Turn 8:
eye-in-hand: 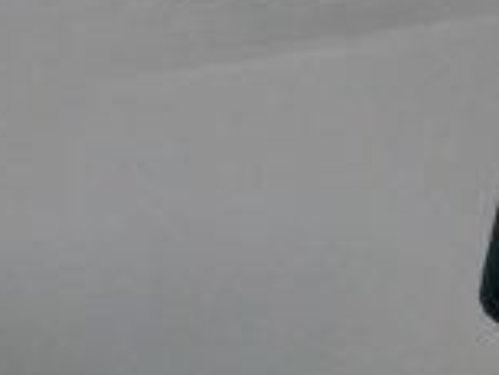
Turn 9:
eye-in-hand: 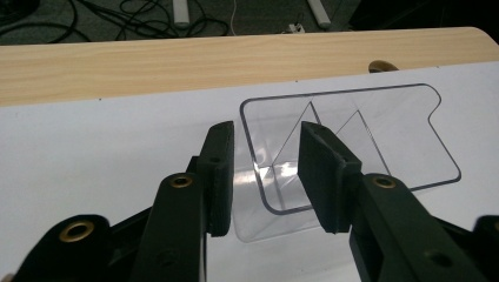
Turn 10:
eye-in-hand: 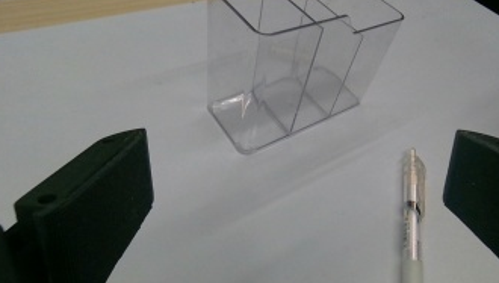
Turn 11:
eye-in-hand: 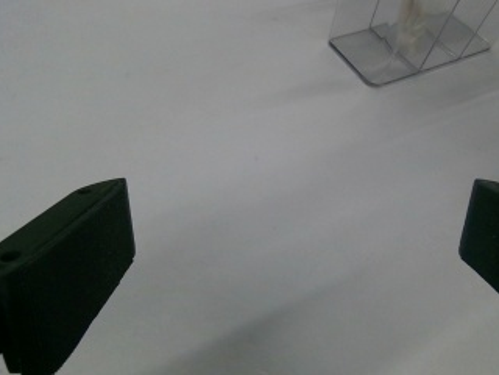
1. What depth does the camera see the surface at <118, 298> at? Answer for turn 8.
18.9 cm
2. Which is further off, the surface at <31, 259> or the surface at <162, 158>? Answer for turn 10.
The surface at <162, 158>
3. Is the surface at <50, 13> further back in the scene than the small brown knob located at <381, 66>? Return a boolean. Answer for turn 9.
True
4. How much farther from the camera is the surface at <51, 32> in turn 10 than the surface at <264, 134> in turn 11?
10.7 cm
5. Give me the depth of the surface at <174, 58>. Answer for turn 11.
23.7 cm
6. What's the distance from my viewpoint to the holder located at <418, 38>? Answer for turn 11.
21.0 cm
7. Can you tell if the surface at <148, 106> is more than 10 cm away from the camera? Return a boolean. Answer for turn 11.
True
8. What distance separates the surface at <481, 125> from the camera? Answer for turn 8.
28.8 cm
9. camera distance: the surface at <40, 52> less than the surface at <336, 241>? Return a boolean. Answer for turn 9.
False
